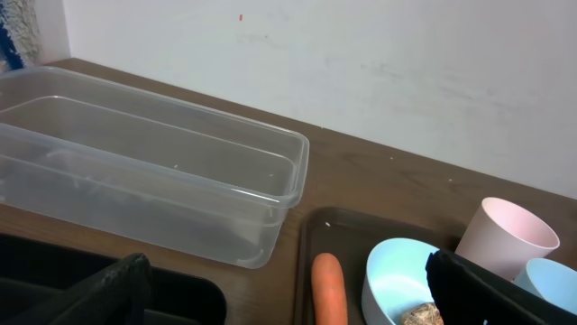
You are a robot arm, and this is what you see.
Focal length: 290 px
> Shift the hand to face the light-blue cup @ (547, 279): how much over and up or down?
Right by 9.2 inches, down by 5.5 inches.
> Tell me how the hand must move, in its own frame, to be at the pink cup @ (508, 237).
Right by 8.5 inches, down by 4.7 inches, forward by 6.1 inches.
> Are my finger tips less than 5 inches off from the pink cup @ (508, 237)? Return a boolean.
False
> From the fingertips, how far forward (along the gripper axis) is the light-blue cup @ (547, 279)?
Roughly 4.8 inches.
